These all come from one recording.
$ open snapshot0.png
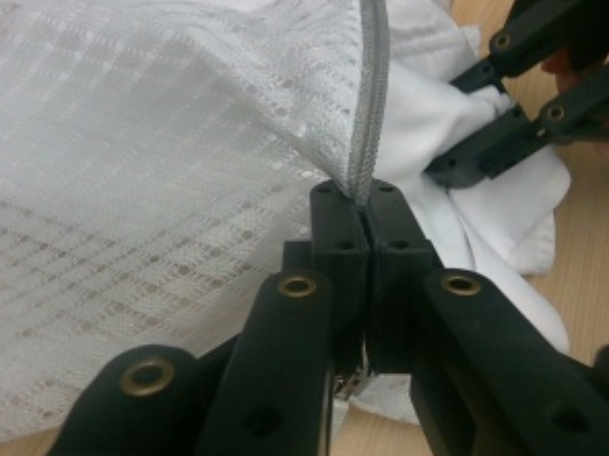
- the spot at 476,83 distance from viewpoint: 16 centimeters
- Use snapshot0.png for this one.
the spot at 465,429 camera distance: 6 centimeters
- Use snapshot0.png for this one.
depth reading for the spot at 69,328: 15 centimeters
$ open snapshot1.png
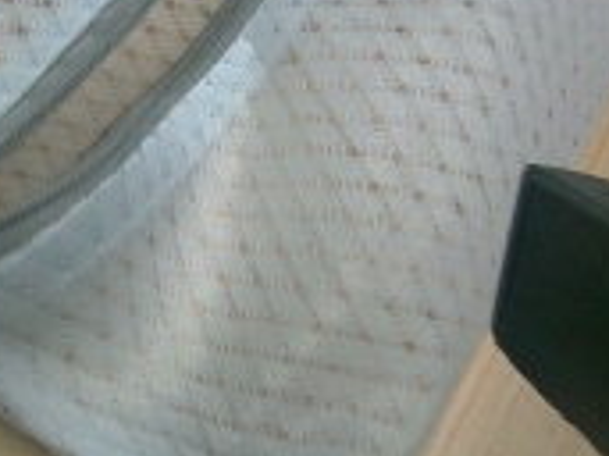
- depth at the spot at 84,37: 15 centimeters
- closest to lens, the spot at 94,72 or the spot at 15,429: The spot at 15,429
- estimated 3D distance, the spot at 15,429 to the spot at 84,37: 8 centimeters
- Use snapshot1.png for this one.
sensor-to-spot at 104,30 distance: 15 centimeters
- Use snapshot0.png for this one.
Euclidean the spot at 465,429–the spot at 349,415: 11 centimeters
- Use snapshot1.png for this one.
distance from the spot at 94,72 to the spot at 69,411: 6 centimeters
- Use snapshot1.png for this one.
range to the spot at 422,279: 15 centimeters
